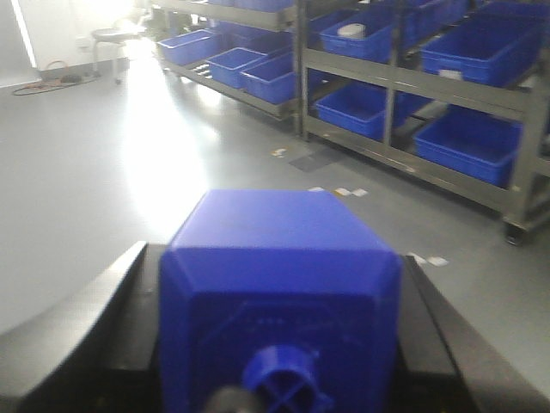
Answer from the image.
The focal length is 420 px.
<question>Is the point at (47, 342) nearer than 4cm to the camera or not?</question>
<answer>no</answer>
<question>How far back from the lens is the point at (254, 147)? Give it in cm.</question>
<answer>approximately 263.4cm</answer>
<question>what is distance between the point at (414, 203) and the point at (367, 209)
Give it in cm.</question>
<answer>approximately 22.6cm</answer>
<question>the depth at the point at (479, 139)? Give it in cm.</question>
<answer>approximately 203.9cm</answer>
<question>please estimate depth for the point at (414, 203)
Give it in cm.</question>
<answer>approximately 199.8cm</answer>
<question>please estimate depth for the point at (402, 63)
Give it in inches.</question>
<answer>approximately 77.9in</answer>
